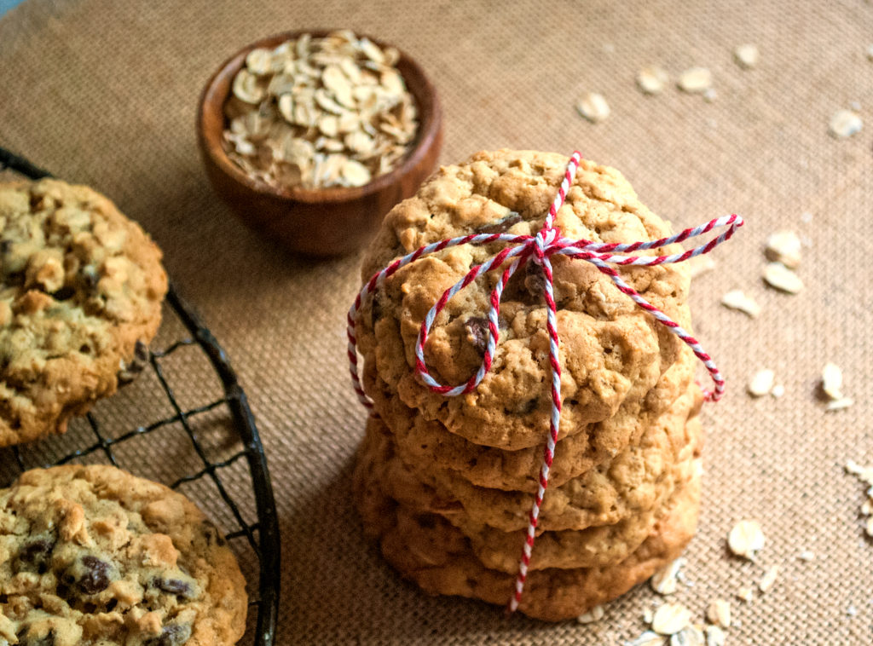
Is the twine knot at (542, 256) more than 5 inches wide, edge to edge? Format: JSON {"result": false}
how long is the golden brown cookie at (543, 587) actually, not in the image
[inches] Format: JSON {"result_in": 3.4}
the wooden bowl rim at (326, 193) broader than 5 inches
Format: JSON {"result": false}
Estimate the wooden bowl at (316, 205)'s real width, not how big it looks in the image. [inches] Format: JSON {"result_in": 2.7}
